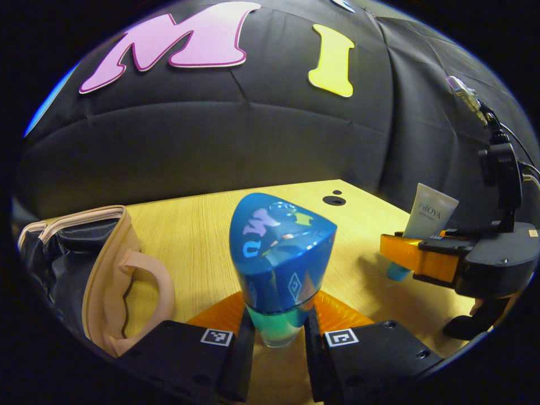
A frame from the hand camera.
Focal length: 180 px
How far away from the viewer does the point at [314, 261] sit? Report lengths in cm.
The camera is 6.2 cm from the point at [314, 261].
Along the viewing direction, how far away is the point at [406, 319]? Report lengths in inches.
It's roughly 4.4 in from the lens.
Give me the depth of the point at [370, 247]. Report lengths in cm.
24.5 cm or so.
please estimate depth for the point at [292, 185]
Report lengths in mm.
Estimated at 493 mm.
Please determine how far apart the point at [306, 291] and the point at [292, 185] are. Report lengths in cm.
It's about 43.9 cm.
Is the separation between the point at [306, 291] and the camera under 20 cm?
yes
